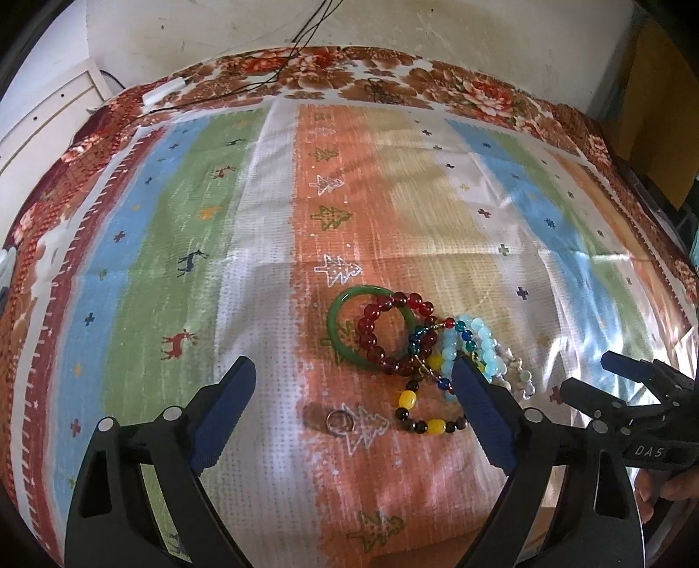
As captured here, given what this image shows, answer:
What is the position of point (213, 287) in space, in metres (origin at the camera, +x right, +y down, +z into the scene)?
(-0.125, -0.001, 0.216)

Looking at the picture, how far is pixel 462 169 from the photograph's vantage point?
0.368 meters

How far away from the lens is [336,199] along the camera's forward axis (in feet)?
0.977

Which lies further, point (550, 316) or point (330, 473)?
point (550, 316)

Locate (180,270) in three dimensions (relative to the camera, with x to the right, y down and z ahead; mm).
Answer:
(-169, -18, 221)

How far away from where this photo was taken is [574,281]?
0.264m

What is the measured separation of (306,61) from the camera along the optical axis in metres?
0.568

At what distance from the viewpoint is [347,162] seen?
1.122 feet

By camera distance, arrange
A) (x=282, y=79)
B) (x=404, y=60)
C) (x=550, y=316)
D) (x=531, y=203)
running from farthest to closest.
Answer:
(x=404, y=60) → (x=282, y=79) → (x=531, y=203) → (x=550, y=316)

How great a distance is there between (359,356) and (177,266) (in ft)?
0.638

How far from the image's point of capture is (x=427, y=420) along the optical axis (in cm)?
17.9

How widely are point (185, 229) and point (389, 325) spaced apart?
0.237 meters

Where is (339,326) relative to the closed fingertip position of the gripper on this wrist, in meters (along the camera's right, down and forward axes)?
(-0.011, -0.004, 0.084)

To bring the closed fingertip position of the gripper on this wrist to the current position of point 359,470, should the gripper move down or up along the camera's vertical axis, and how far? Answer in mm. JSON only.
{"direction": "down", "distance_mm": 90}

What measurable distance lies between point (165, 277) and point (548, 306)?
401mm

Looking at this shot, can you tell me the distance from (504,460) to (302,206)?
0.945 ft

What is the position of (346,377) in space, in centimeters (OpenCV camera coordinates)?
(-0.6, 6.6, 19.3)

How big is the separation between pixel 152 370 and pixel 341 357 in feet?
0.526

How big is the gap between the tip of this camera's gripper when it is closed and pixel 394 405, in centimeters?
8.1

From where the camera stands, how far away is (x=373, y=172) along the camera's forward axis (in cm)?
33.3

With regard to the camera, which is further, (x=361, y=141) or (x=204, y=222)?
(x=361, y=141)

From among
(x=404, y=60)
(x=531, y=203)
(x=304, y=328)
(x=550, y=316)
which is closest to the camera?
(x=304, y=328)

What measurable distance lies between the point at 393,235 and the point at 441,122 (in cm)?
39.4

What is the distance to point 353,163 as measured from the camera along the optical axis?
34.2 centimetres

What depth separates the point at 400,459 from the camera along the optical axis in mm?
160

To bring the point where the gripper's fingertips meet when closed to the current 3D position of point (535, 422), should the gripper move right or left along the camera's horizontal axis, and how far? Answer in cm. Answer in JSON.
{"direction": "right", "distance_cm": 5.8}

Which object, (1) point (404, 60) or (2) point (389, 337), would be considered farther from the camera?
(1) point (404, 60)
